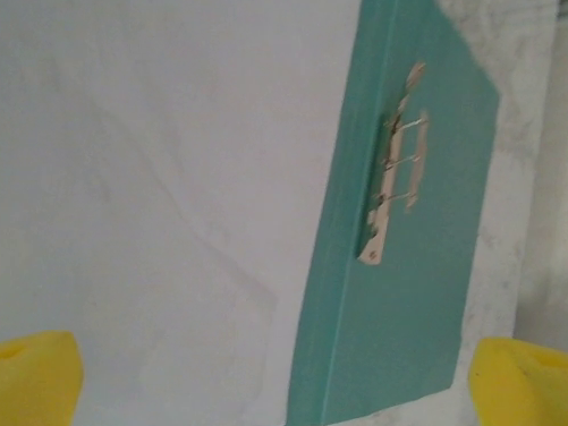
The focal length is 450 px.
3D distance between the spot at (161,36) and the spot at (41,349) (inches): 5.1
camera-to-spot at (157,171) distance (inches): 6.8
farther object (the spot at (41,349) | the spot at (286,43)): spot at (286,43)
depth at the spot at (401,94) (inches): 12.3
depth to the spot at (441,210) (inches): 15.1
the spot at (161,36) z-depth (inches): 6.7
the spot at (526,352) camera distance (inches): 3.2
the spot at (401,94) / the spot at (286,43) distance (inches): 4.8
